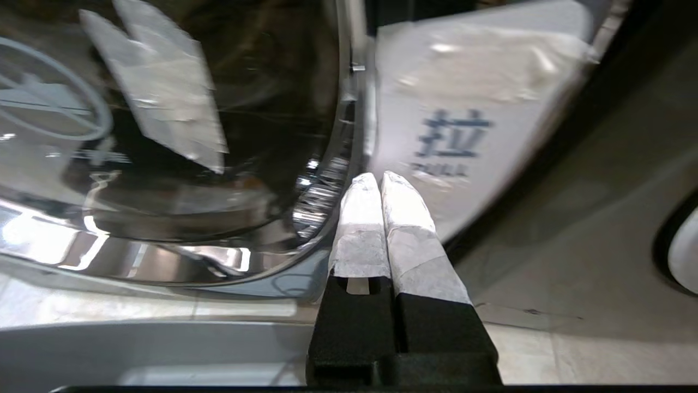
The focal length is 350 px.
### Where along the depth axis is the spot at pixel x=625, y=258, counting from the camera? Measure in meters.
0.353 meters

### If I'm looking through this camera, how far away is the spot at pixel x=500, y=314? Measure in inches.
23.0 inches

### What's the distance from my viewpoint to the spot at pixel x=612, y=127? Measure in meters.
0.236 meters

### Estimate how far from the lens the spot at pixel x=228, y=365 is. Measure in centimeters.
56.8 centimeters

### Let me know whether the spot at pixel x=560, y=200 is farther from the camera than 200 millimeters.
Yes

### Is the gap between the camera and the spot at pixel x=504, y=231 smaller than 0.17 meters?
No

